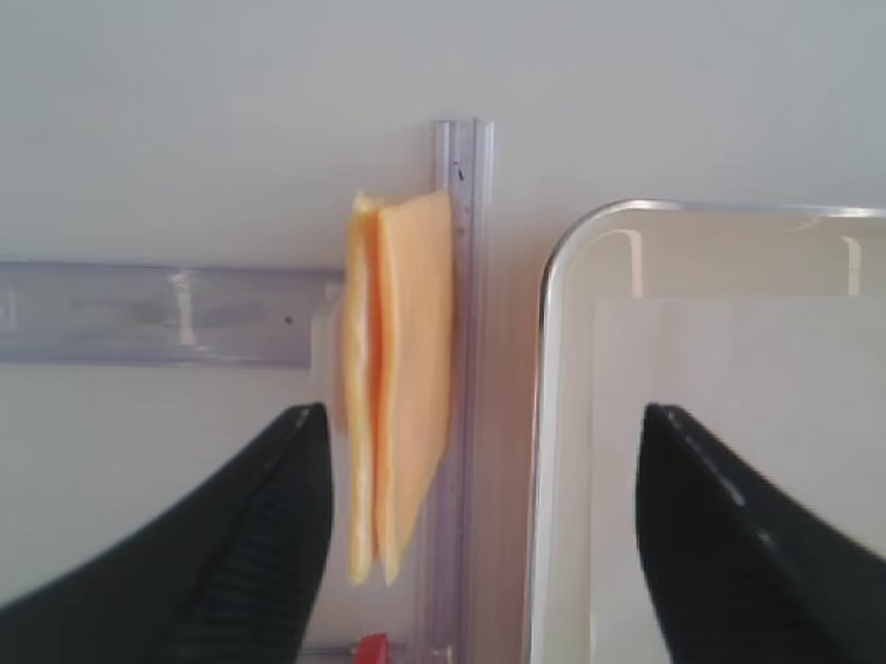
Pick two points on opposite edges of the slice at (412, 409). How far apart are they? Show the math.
Real size: about 8.6 cm
Edges: (412, 533), (414, 199)
Size in pixels = sqrt((414 - 412)^2 + (533 - 199)^2) = 334 px
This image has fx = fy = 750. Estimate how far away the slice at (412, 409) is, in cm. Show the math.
Distance = focal length * real size / size in pixels = 750 * 8.6 / 334 = 19.3 cm
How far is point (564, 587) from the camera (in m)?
0.276
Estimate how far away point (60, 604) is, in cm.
6.2
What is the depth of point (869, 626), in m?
0.065
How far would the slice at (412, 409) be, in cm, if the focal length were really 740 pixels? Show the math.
Distance = focal length * real size / size in pixels = 740 * 8.6 / 334 = 19.1 cm
